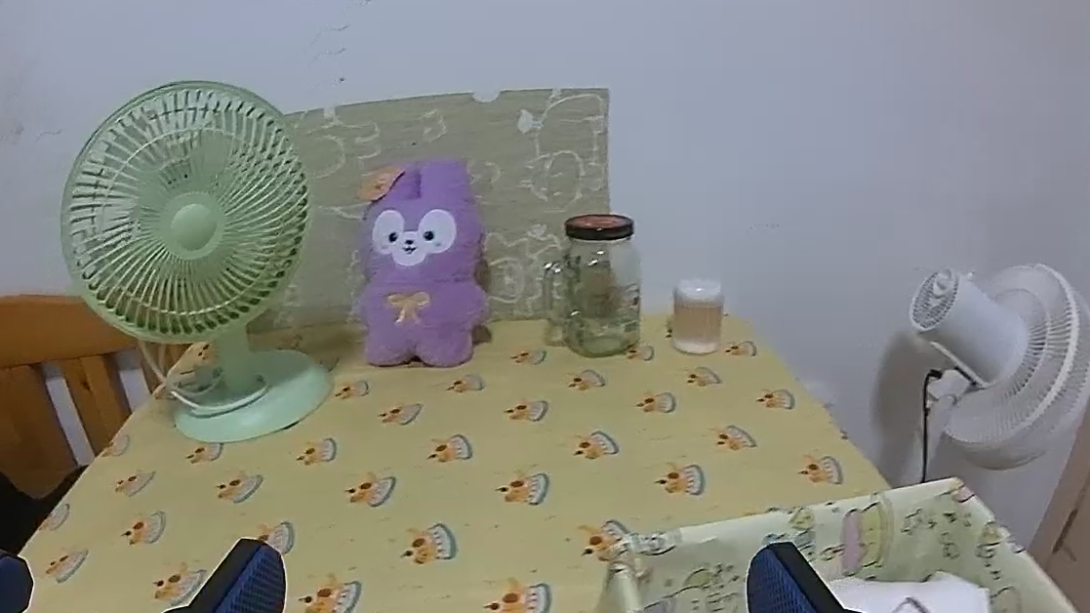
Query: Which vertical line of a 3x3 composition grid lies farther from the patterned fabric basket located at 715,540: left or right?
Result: left
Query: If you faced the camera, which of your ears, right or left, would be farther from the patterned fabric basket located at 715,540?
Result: right
